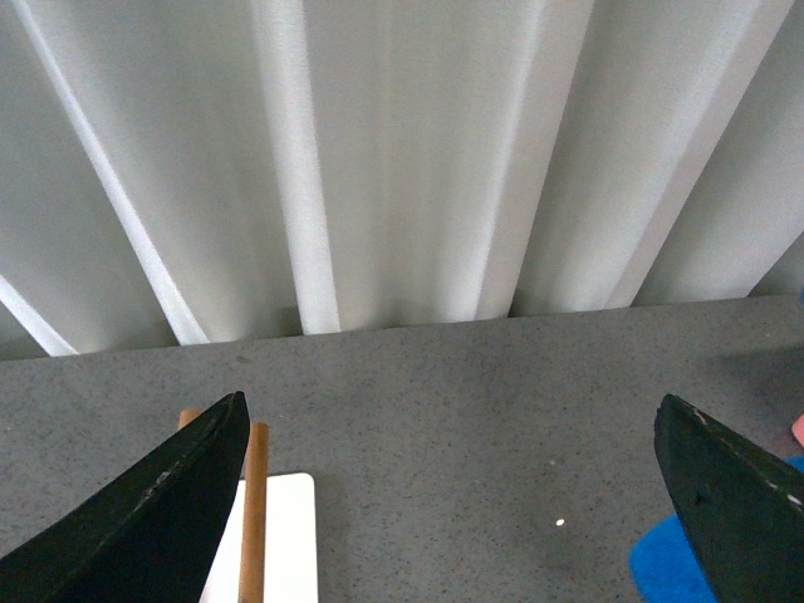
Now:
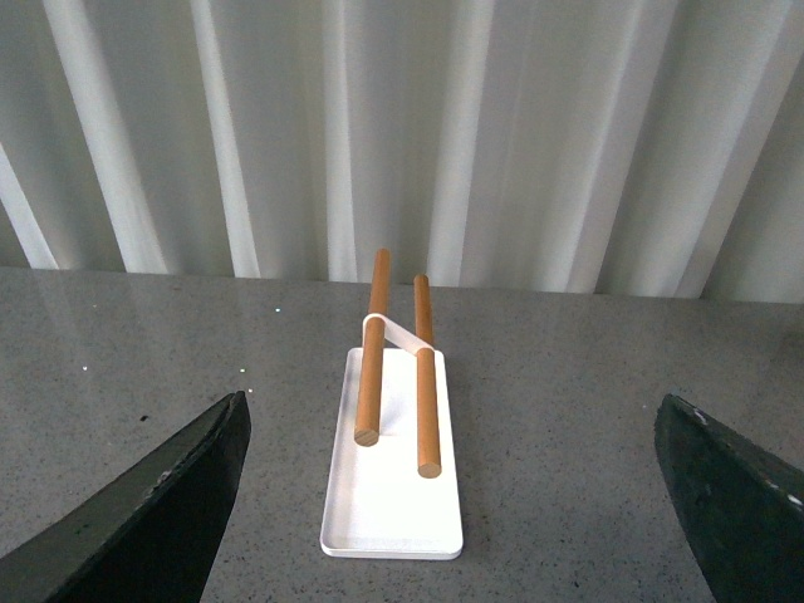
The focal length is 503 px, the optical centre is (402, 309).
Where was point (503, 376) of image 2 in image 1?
[388, 501]
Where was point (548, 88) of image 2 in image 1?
[421, 89]
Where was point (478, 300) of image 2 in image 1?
[364, 355]
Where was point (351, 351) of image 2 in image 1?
hidden
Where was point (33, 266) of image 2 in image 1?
out of view
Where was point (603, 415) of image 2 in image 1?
[509, 554]
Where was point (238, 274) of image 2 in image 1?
[49, 350]
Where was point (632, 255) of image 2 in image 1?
[554, 270]
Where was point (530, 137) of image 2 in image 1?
[406, 155]
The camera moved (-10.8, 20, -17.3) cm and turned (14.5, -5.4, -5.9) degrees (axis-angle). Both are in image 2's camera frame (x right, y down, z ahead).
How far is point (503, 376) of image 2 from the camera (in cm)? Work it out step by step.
In image 1: (388, 501)
Lens distortion: small
With the camera's turn undone = (388, 501) rotated by (-14.5, 5.4, 5.9) degrees = (407, 666)
Parallax in y = 666 − 376 = 290 px
Pixels from centre = 666 − 309 = 357 px
Depth = (focal length × move down − pixels from centre × move ahead) ÷ parallax = (503 × 20 − 357 × (-17.3)) ÷ 290 = (10060 − (-6176.1)) ÷ 290 = 16236.1 ÷ 290 = 56.0 cm
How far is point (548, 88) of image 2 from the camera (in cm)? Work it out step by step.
In image 1: (421, 89)
Lens distortion: small
With the camera's turn undone = (421, 89) rotated by (-14.5, 5.4, 5.9) degrees = (481, 232)
Parallax in y = 232 − 88 = 144 px
Pixels from centre = 232 − 309 = -77 px
Depth = (focal length × move down − pixels from centre × move ahead) ÷ parallax = (503 × 20 − (-77) × (-17.3)) ÷ 144 = (10060 − 1332.1) ÷ 144 = 8727.9 ÷ 144 = 60.6 cm
